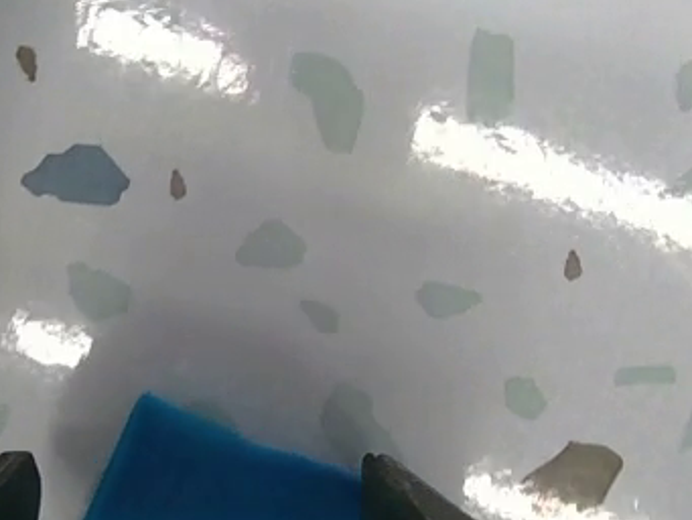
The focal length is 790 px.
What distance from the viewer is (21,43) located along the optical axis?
0.139 m

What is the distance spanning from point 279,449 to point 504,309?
5.0 centimetres

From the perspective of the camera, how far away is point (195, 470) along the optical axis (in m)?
0.152

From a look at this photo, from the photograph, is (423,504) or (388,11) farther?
(388,11)

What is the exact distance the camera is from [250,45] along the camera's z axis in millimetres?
140

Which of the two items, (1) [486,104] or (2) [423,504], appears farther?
(1) [486,104]

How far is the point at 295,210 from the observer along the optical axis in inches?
5.71

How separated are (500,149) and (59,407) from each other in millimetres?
96

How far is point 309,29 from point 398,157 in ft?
0.088

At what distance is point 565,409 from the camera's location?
152mm

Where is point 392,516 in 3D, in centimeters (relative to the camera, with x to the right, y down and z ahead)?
(0.7, 4.0, 12.1)

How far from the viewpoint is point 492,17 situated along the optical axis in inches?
5.52

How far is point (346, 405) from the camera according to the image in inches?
5.97

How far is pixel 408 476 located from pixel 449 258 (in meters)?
0.041

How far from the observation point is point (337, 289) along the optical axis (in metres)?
0.148

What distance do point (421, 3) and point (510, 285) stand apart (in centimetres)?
5.1

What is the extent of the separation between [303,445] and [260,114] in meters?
0.063

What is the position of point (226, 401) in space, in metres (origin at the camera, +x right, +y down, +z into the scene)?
(-0.023, 0.027, 0.151)

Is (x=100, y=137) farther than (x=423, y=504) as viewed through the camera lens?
Yes

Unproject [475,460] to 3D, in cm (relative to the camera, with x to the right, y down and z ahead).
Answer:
(2.5, 3.9, 15.4)

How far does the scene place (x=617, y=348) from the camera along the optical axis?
0.151 m
